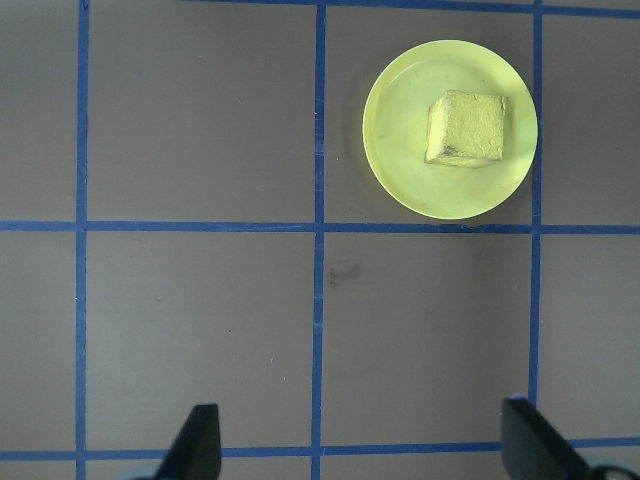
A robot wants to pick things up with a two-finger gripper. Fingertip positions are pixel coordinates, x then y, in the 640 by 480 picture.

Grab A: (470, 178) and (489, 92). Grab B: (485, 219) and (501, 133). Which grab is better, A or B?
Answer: A

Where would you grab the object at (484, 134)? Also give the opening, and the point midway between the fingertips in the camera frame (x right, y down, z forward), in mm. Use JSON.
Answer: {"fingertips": [[437, 94], [485, 170]], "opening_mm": 90, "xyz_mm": [137, -106, 460]}

